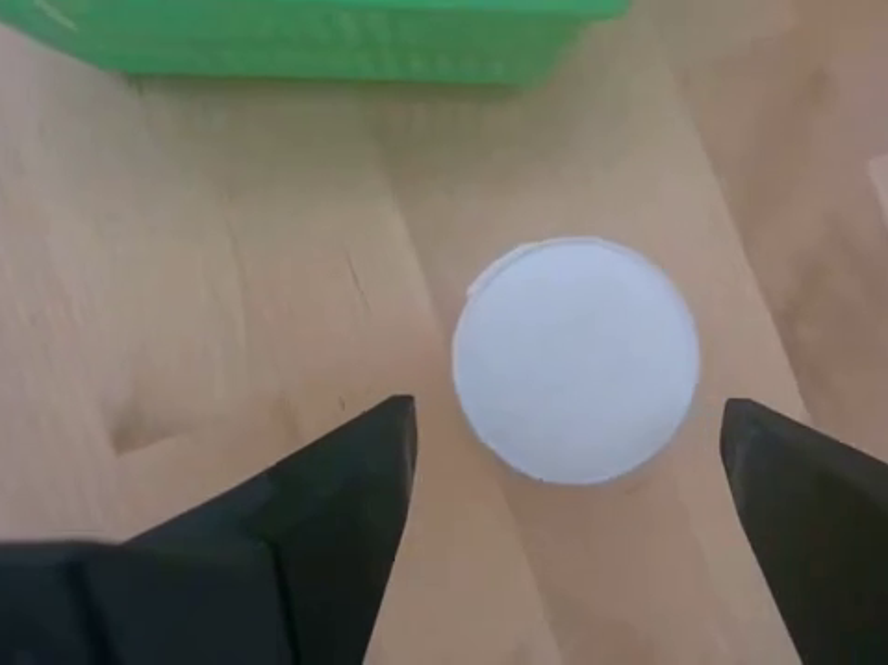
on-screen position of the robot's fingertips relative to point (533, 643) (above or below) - Above.
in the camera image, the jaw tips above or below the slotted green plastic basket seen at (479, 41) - Below.
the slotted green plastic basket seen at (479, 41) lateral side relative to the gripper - Left.
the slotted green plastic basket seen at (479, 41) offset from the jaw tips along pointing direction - 0.06 m.
